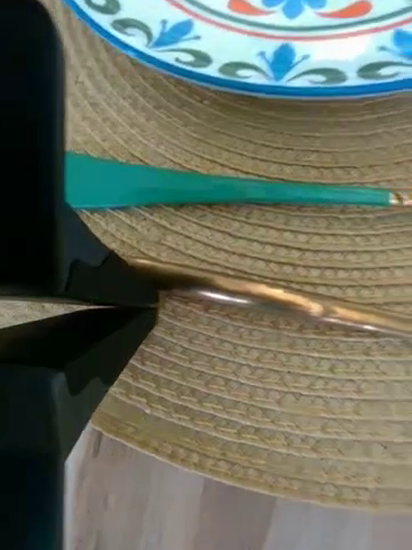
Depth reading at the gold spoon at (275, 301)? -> 0.099 meters
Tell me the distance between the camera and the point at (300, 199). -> 0.103 meters
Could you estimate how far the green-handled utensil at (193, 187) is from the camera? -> 0.106 meters
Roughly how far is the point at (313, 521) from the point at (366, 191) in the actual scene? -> 0.085 meters
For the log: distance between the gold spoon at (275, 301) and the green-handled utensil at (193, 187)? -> 0.040 meters
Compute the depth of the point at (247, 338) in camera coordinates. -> 0.099 meters
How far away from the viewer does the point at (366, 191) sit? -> 0.101 meters
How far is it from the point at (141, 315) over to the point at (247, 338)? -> 0.029 meters
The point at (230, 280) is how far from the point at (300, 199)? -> 0.029 meters
